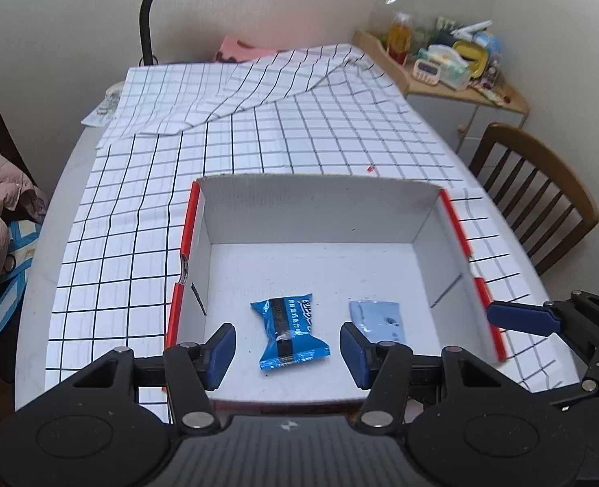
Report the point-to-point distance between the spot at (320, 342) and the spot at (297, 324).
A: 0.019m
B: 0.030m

B

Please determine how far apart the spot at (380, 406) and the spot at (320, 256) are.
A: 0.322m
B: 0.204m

A

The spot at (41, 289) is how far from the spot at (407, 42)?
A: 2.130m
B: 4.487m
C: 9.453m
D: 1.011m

D

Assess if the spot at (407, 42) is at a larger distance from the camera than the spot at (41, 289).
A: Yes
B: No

A

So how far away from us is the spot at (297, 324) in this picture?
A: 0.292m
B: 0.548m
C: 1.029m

A

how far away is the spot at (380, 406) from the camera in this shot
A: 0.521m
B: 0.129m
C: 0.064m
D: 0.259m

C

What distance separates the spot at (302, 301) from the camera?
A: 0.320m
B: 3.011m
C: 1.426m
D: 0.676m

A

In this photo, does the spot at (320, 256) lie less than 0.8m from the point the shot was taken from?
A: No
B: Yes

B

